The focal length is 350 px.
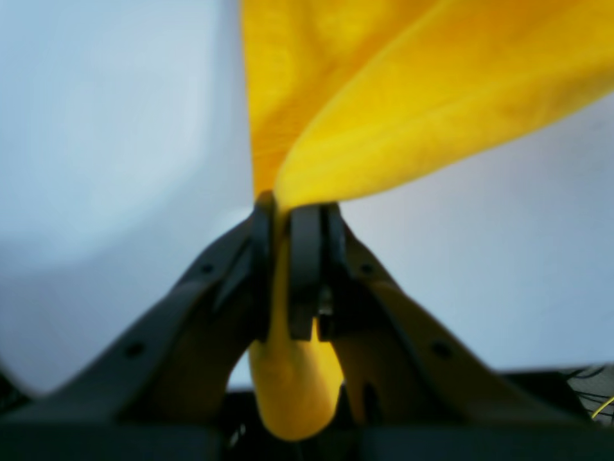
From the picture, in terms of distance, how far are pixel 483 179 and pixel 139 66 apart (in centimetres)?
19.1

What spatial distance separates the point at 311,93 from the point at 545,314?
5.81 inches

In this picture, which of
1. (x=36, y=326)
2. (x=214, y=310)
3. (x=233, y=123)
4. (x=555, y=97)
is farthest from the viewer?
(x=36, y=326)

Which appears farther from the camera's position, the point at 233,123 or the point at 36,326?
the point at 36,326

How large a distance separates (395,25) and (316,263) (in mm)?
116

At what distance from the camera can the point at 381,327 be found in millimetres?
73

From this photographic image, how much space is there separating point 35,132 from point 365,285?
0.838 ft

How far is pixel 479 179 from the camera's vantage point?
0.531 ft

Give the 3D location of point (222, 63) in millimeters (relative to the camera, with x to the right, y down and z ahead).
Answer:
(-44, -87, 181)

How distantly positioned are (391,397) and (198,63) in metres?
0.183

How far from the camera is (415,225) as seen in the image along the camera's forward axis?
0.173 m

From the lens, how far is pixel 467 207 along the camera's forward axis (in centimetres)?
16.5

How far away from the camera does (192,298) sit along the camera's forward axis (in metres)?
0.073

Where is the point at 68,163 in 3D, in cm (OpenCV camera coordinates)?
(-15.7, -4.4, 22.3)

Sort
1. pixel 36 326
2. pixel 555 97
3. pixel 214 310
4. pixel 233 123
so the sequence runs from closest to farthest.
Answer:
pixel 214 310 < pixel 555 97 < pixel 233 123 < pixel 36 326

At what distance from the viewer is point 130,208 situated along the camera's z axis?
0.708 ft

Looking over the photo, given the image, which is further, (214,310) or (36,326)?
(36,326)

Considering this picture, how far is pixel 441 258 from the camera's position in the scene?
0.566 ft

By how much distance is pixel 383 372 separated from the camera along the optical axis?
72 millimetres

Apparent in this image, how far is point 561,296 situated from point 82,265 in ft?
0.929

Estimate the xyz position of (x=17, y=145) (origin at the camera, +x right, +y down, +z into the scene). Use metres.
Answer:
(-0.200, -0.059, 0.232)

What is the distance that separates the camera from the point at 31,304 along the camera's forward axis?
0.849 feet
